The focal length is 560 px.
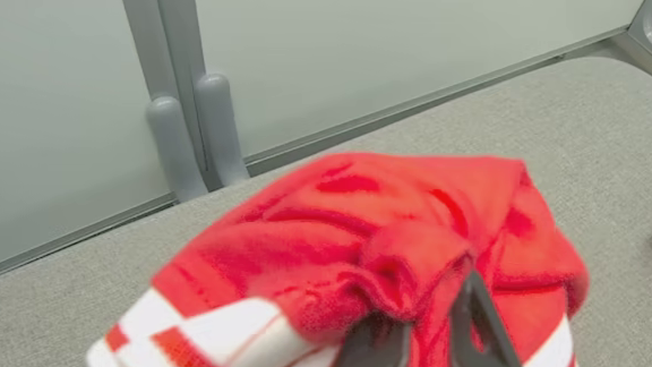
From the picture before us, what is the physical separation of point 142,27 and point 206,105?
12.2cm

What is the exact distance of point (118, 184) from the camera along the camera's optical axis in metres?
0.696

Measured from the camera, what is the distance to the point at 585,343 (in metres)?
0.341

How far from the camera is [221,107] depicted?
0.693m

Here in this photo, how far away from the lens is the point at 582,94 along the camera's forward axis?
525 millimetres

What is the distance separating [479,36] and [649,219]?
1.699 feet

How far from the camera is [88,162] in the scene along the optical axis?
0.654 meters

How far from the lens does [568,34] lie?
100.0 cm

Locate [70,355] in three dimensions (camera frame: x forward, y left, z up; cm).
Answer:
(33.2, 14.7, -10.0)

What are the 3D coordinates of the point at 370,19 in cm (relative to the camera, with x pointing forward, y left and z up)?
(73.5, -6.0, 20.8)

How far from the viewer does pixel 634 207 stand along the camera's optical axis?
1.395 ft

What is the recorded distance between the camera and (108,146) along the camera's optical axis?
25.71 inches

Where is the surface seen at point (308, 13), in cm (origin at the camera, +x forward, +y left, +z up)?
(67.9, 1.7, 19.7)

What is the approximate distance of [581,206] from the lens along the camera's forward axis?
0.421 metres

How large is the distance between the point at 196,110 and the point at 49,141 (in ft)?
0.519

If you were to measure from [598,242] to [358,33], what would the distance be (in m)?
0.446
